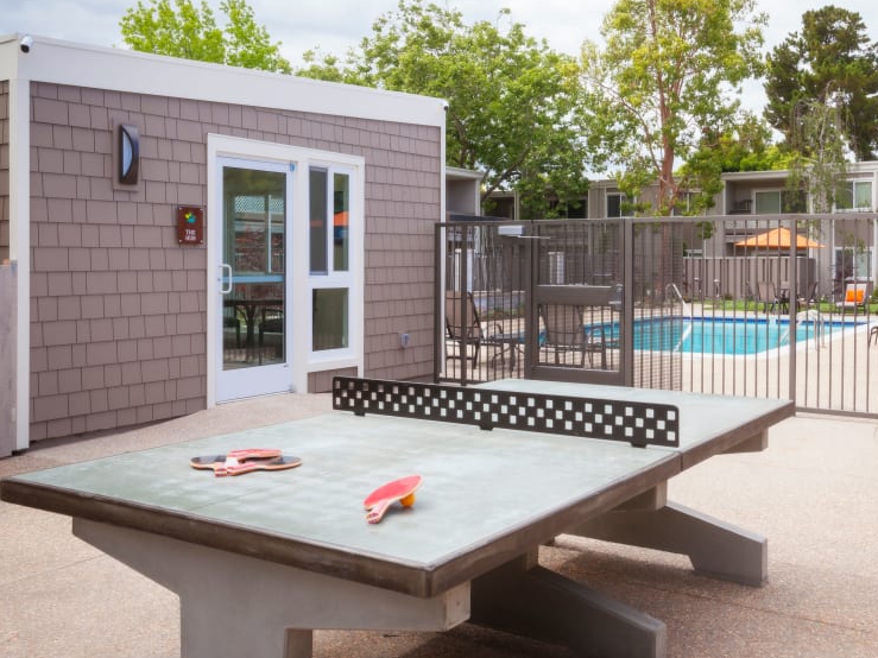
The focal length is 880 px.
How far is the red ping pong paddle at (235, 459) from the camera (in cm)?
252.5
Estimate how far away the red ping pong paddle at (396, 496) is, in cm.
201.4
